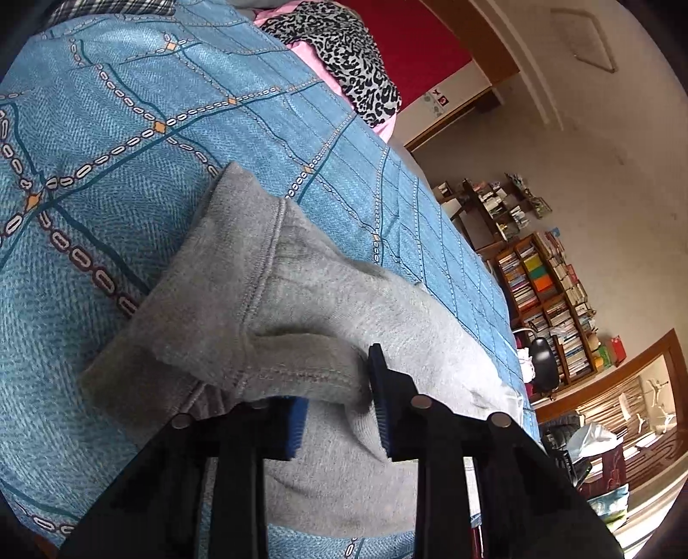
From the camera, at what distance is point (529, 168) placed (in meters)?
2.824

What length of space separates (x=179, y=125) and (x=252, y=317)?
0.181 meters

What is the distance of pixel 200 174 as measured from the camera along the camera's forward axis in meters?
0.159

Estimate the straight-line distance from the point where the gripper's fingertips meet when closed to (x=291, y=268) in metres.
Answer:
0.049

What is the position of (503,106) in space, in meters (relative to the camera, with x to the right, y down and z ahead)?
(3.322, -3.620, 3.723)

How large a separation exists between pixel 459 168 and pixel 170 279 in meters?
4.691

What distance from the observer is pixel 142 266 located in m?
0.099

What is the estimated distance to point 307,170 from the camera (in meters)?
0.289

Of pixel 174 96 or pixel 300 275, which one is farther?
pixel 174 96

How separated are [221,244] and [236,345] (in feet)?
0.153

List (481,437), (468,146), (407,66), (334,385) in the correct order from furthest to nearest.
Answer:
(468,146)
(407,66)
(334,385)
(481,437)

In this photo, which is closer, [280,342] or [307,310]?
[280,342]

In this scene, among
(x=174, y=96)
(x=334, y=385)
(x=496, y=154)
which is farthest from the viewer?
(x=496, y=154)

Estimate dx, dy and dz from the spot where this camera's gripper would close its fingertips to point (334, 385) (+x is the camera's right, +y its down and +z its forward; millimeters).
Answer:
(-2, 4, -34)

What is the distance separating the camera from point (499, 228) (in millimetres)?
2534

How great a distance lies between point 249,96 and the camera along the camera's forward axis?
0.258 meters

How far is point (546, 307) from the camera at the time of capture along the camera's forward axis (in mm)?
1907

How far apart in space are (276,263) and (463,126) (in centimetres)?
592.1

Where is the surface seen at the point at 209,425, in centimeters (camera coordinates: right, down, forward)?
(-3.9, 4.3, 6.4)

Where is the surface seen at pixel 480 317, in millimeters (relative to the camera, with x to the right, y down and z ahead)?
(379, 91, 643)

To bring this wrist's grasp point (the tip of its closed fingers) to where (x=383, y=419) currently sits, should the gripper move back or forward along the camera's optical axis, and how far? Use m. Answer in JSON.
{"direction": "back", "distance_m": 0.054}

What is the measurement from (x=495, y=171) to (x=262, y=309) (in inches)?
169.25

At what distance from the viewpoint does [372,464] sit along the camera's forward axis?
146mm

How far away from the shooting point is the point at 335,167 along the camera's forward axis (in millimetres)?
360

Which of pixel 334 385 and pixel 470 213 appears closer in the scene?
pixel 334 385

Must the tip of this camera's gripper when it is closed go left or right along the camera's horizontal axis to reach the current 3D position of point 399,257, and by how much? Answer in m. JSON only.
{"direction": "right", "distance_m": 0.088}

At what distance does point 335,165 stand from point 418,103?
3710 mm
